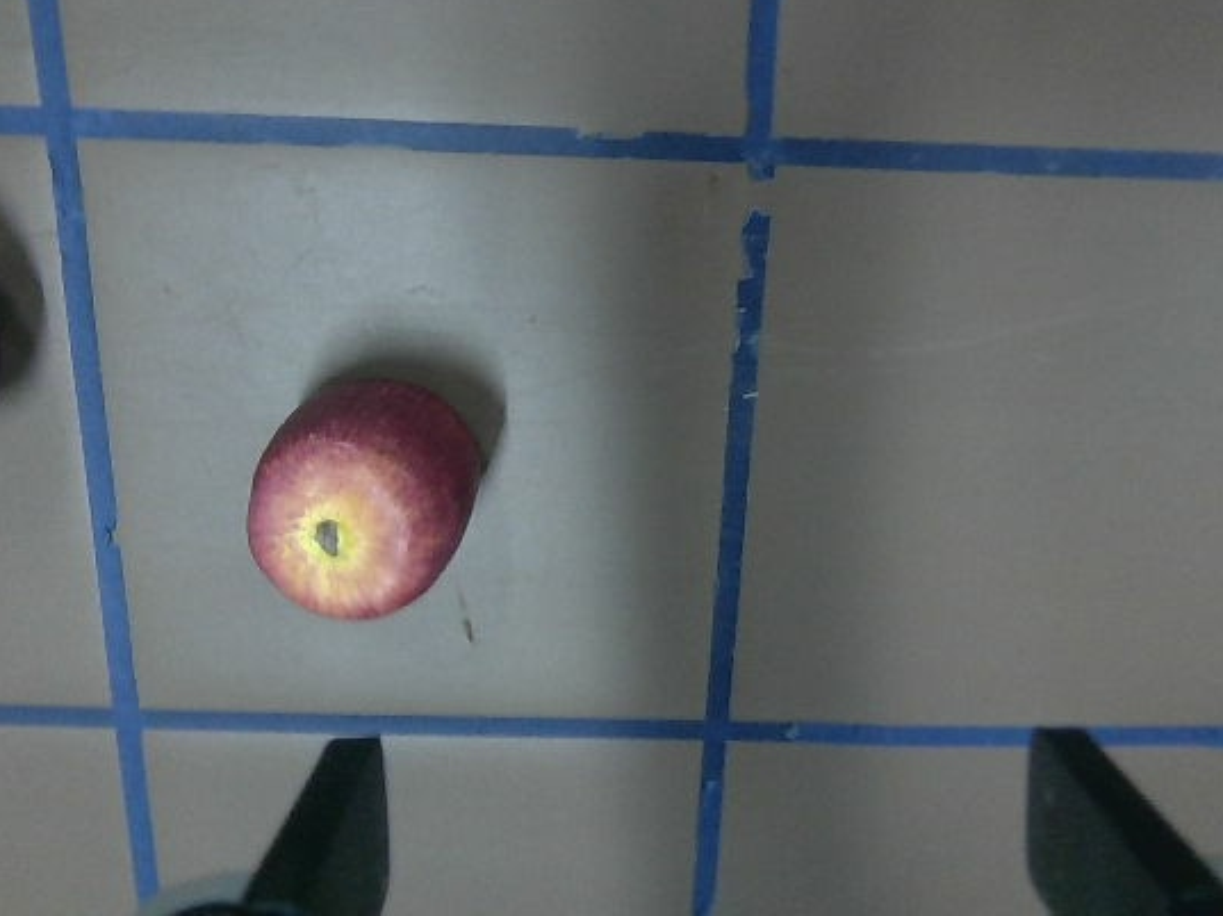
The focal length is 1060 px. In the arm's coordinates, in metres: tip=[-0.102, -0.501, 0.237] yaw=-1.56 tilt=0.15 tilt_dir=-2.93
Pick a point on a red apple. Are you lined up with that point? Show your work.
Red apple: at (363, 495)
Spot straight below the gripper: (635, 360)
Error right in the picture ≈ -0.089 m
Error up in the picture ≈ -0.025 m
Picture right, in the arm's axes = (cos(yaw), sin(yaw)) = (cos(-1.56), sin(-1.56)) = (0.011, -1.000)
Picture up, in the arm's axes = (-sin(yaw), cos(yaw)) = (1.000, 0.011)
Move = error right × picture right + error up × picture up = -0.089 × (0.011, -1.000) + (-0.025) × (1.000, 0.011) = (-0.026, 0.089) m
New position = tip + move = (-0.102, -0.501) + (-0.026, 0.089) = (-0.128, -0.412) m
Length of the move = √((-0.026)² + 0.089²) = 0.093 m
Lined up (within 0.02 m)? 0.093 ≥ 0.02, so no
